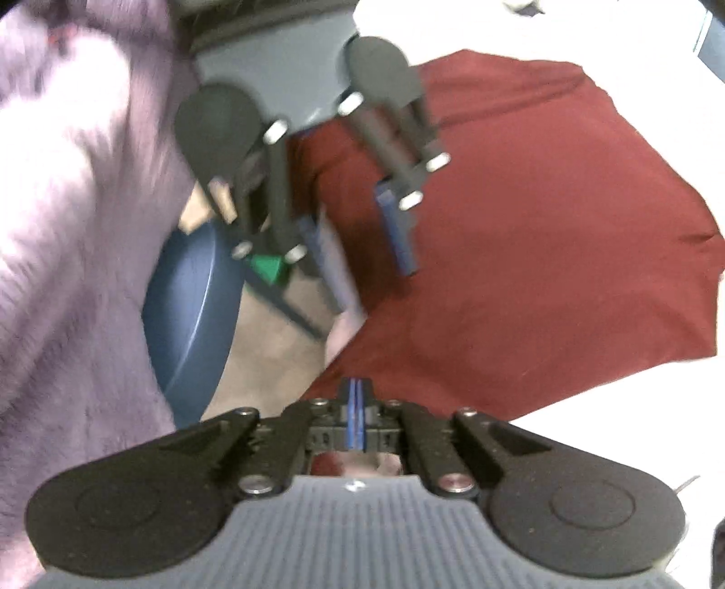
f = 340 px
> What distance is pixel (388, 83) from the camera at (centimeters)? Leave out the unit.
12.5
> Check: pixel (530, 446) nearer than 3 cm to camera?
No.
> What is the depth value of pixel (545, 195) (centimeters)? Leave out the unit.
21.0
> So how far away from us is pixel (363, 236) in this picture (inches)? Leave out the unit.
9.6
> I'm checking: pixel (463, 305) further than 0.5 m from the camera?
No.
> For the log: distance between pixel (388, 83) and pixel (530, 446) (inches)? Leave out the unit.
5.7
